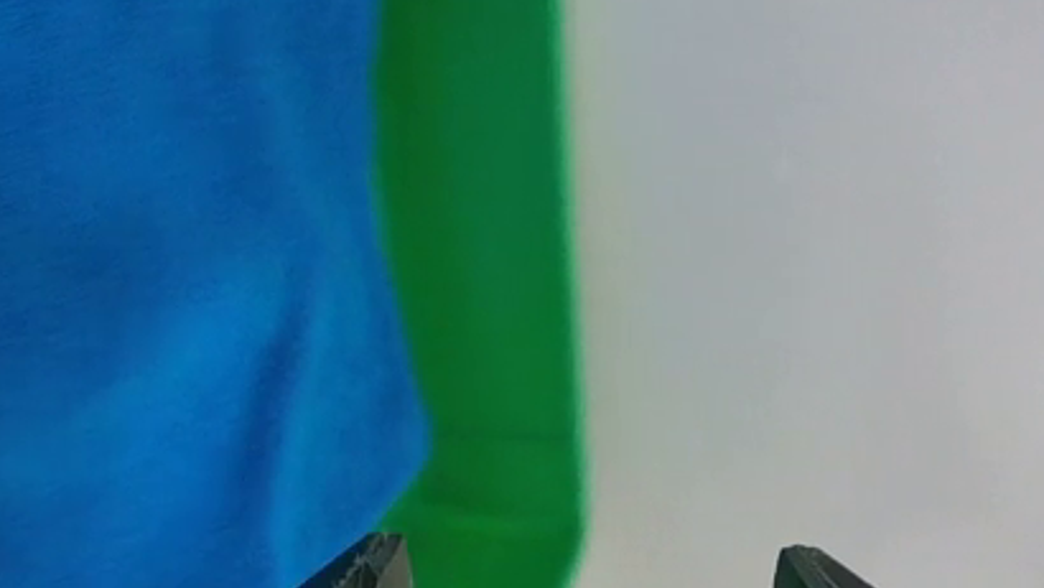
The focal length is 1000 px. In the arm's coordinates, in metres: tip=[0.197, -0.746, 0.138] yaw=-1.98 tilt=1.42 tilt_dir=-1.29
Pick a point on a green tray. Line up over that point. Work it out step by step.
Green tray: pixel (472, 156)
Spot straight below the gripper: (58, 525)
Error right in the picture ≈ 0.119 m
Error up in the picture ≈ 0.068 m
Picture right, in the arm's axes = (cos(yaw), sin(yaw)) = (cos(-1.98), sin(-1.98)) = (-0.398, -0.917)
Picture up, in the arm's axes = (-sin(yaw), cos(yaw)) = (0.917, -0.398)
Move = error right × picture right + error up × picture up = 0.119 × (-0.398, -0.917) + 0.068 × (0.917, -0.398) = (0.015, -0.136) m
Target = tip + move = (0.197, -0.746) + (0.015, -0.136) = (0.212, -0.882) m
Distance to move = √(0.015² + (-0.136)²) = 0.137 m
Lined up already (within 0.02 m)? 0.137 ≥ 0.02, so no
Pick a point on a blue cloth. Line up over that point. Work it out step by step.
Blue cloth: pixel (105, 385)
Spot straight below the gripper: (58, 525)
Error right in the picture ≈ 0.011 m
Error up in the picture ≈ 0.021 m
Picture right, in the arm's axes = (cos(yaw), sin(yaw)) = (cos(-1.98), sin(-1.98)) = (-0.398, -0.917)
Picture up, in the arm's axes = (-sin(yaw), cos(yaw)) = (0.917, -0.398)
Move = error right × picture right + error up × picture up = 0.011 × (-0.398, -0.917) + 0.021 × (0.917, -0.398) = (0.015, -0.018) m
Target = tip + move = (0.197, -0.746) + (0.015, -0.018) = (0.212, -0.764) m
Distance to move = √(0.015² + (-0.018)²) = 0.023 m
Lined up already (within 0.02 m)? 0.023 ≥ 0.02, so no
